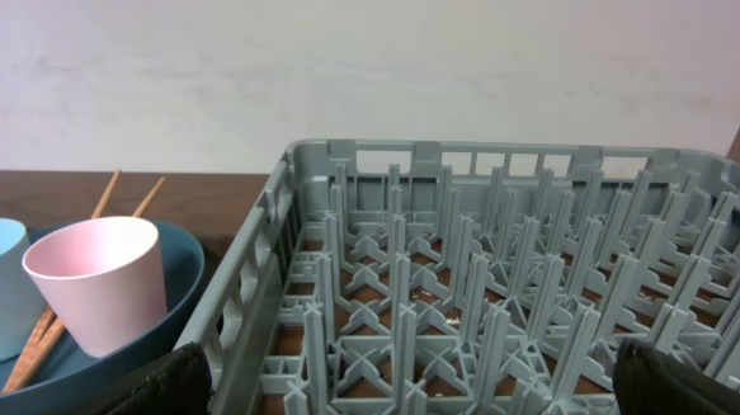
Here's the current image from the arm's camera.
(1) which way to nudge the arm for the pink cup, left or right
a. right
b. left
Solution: b.
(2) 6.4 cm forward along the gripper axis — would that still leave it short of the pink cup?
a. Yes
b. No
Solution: a.
